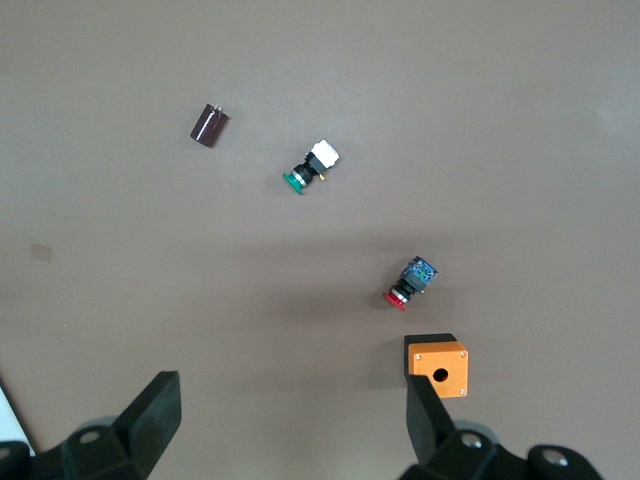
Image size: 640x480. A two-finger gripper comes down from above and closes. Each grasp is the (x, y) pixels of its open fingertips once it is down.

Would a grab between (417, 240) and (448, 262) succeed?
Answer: No

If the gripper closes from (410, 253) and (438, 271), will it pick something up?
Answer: Yes

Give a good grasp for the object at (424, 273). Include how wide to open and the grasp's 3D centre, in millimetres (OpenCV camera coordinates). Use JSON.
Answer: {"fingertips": [[393, 271], [424, 293]], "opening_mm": 59, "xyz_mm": [130, 61, 579]}

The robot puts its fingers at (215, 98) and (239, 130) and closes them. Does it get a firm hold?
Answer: No

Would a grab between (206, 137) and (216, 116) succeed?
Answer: No

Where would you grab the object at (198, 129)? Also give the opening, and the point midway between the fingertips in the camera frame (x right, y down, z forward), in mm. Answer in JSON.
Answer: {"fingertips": [[195, 117], [227, 136]], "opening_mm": 51, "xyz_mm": [-156, -160, 539]}

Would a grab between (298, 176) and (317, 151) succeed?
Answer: No

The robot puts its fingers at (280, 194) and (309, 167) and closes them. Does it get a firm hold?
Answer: No

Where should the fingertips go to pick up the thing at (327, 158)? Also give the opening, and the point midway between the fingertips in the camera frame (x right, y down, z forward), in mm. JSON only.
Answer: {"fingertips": [[298, 152], [326, 184]], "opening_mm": 59, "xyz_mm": [-14, -104, 549]}

